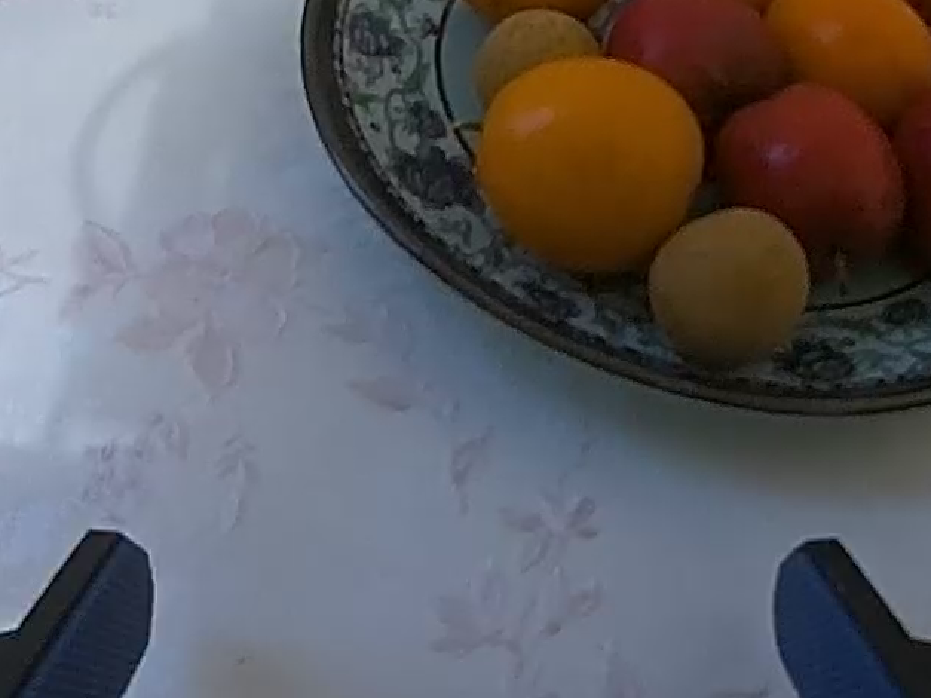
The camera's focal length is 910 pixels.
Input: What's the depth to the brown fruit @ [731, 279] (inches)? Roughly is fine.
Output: 5
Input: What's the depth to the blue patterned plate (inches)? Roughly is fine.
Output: 7
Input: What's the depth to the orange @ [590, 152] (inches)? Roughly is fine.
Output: 5
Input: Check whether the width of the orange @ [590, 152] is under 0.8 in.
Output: no
